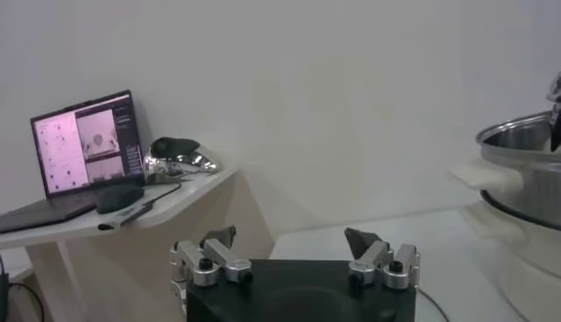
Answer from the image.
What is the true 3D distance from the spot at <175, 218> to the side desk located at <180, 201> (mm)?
~379 millimeters
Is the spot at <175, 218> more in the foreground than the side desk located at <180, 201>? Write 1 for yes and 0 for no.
0
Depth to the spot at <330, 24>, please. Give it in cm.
~66.8 centimeters
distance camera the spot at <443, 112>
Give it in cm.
~66.1 centimeters
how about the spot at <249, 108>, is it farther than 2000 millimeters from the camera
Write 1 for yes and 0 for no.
0
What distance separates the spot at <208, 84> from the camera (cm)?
~75.2 centimeters
